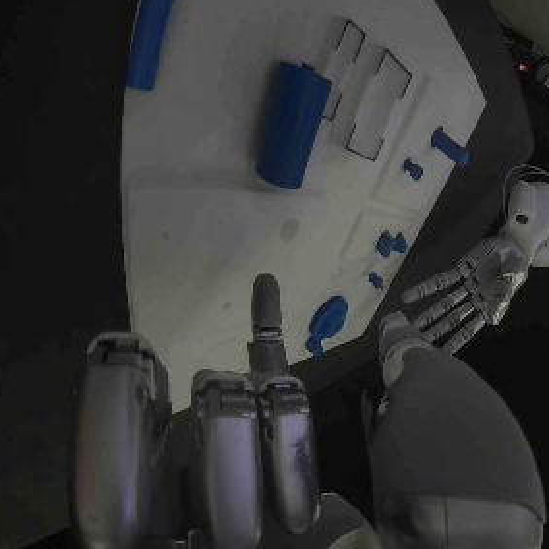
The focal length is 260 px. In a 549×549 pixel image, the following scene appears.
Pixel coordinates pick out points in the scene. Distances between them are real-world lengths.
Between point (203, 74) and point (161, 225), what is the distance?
7.6 centimetres

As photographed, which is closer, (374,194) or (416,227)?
(374,194)

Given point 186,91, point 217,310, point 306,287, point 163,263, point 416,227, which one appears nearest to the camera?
point 186,91

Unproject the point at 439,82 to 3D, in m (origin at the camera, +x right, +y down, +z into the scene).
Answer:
(0.153, -0.165, 0.208)

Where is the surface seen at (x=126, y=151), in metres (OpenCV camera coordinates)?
(-0.083, -0.058, 0.133)

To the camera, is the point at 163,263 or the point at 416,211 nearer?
the point at 163,263

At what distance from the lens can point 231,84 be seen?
144mm

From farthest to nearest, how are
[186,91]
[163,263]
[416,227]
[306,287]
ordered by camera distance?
[416,227], [306,287], [163,263], [186,91]

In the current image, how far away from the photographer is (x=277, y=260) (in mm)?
232

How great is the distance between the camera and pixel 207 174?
166 mm

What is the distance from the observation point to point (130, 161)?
0.449 feet

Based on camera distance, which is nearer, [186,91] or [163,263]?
[186,91]

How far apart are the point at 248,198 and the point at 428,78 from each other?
0.19 m

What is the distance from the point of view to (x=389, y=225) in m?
0.30

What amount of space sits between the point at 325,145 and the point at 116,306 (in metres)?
0.19

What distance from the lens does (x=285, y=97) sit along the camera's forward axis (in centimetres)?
14.1

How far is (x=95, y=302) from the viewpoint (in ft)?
0.56

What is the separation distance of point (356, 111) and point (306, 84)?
6.0 centimetres

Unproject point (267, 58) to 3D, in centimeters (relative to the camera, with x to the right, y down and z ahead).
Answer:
(-0.8, -10.6, 14.5)

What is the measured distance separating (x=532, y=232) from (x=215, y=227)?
39.6 centimetres

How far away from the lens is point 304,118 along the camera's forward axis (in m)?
0.14

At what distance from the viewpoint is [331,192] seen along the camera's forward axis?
0.23 meters

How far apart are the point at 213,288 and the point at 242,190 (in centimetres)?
6.8
